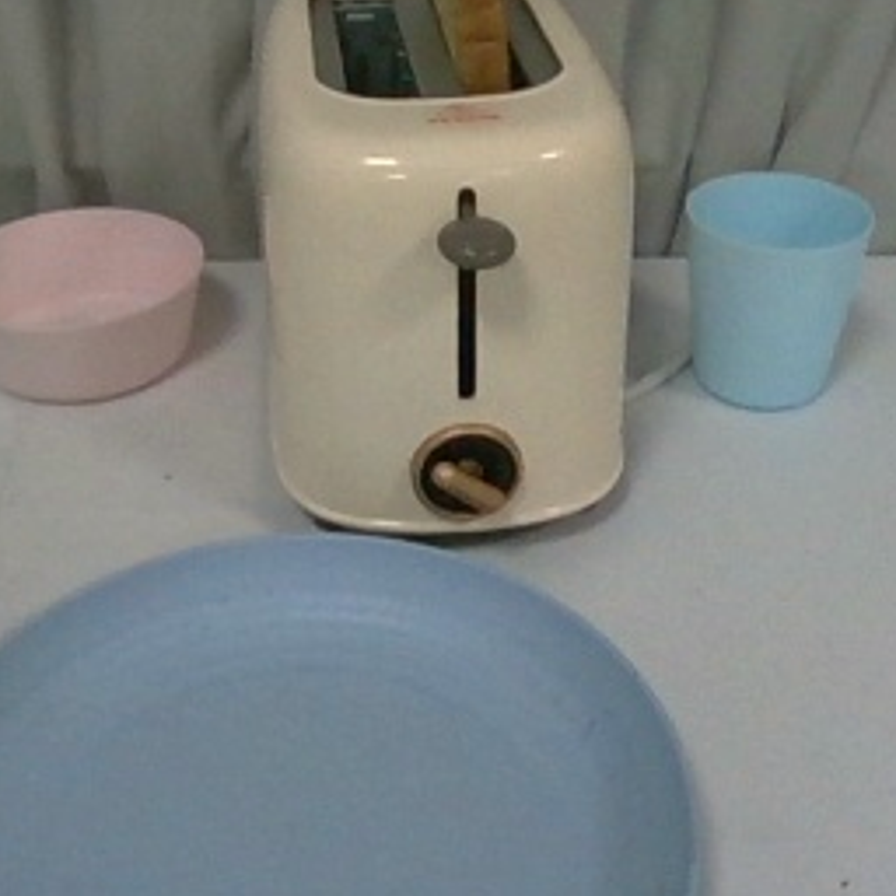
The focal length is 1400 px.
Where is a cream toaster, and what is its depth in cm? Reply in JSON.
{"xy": [446, 225], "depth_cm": 45.0}
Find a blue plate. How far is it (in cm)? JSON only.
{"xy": [330, 831], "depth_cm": 40.0}
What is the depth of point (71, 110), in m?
0.664
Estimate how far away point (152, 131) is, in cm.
66.1
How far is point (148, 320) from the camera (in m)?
0.604
